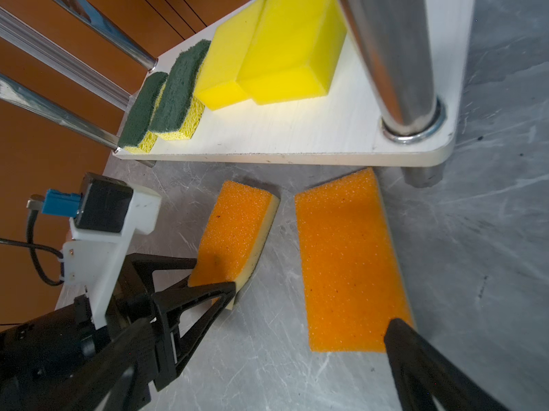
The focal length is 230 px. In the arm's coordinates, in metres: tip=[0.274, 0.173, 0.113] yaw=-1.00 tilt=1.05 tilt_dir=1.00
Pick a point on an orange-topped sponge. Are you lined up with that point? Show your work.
Orange-topped sponge: pixel (356, 297)
Spot straight below the gripper: (342, 323)
Gap right in the image ≈ 0.012 m
Gap up in the image ≈ 0.015 m
Image right, in the arm's axes = (cos(yaw), sin(yaw)) = (cos(-1.00), sin(-1.00)) = (0.540, -0.841)
Image up, in the arm's axes = (-sin(yaw), cos(yaw)) = (0.841, 0.540)
Move = gap right × image right + gap up × image up = 0.012 × (0.540, -0.841) + 0.015 × (0.841, 0.540) = (0.019, -0.002) m
Target = tip + move = (0.274, 0.173) + (0.019, -0.002) = (0.293, 0.171) m
Length of the move = √(0.019² + (-0.002)²) = 0.019 m
Lined up (within 0.02 m)? 0.019 < 0.02, so yes
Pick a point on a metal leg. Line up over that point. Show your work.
Metal leg: pixel (422, 177)
Spot straight below the gripper: (342, 323)
Gap right in the image ≈ 0.067 m
Gap up in the image ≈ 0.084 m
Image right, in the arm's axes = (cos(yaw), sin(yaw)) = (cos(-1.00), sin(-1.00)) = (0.540, -0.841)
Image up, in the arm's axes = (-sin(yaw), cos(yaw)) = (0.841, 0.540)
Move = gap right × image right + gap up × image up = 0.067 × (0.540, -0.841) + 0.084 × (0.841, 0.540) = (0.107, -0.011) m
Target = tip + move = (0.274, 0.173) + (0.107, -0.011) = (0.381, 0.162) m
Length of the move = √(0.107² + (-0.011)²) = 0.108 m
Lined up before the move (within 0.02 m)? 0.108 ≥ 0.02, so no
